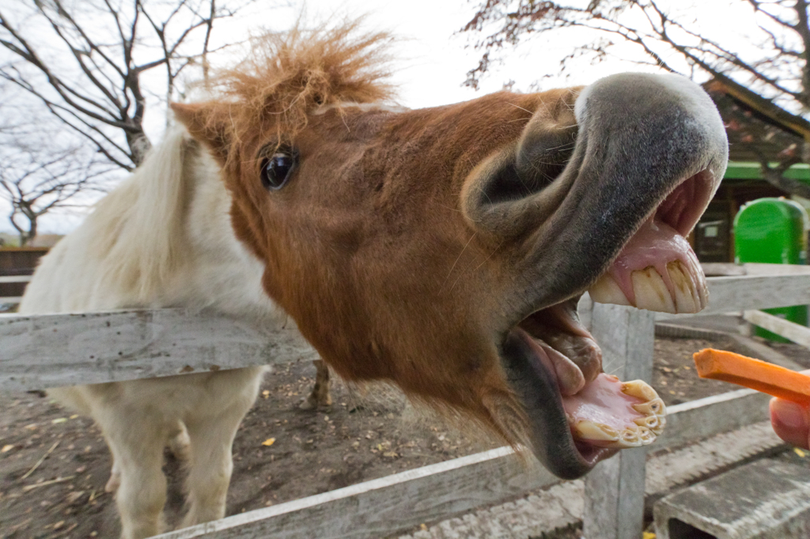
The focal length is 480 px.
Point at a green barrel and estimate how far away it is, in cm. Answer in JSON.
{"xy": [773, 245], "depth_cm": 350.5}
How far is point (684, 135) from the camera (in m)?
0.513
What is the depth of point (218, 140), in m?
1.023
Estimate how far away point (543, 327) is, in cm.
70.5
